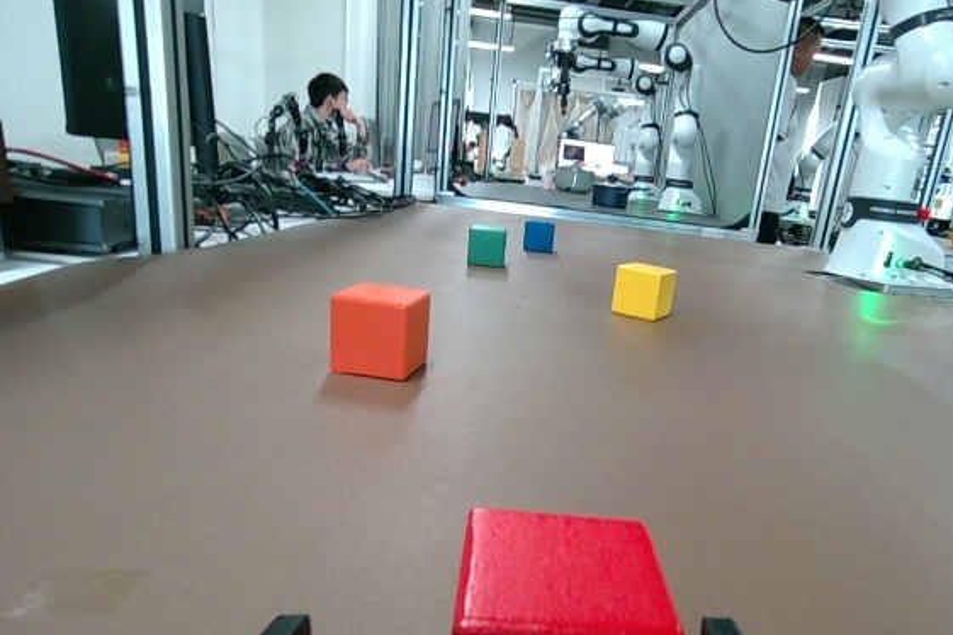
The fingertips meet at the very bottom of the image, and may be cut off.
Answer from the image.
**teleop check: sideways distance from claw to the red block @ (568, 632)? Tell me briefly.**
From here, 1.4cm to the right.

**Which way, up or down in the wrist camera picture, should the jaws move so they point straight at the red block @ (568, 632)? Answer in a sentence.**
That's a move up.

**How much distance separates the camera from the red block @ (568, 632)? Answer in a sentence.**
The depth is 13.7cm.

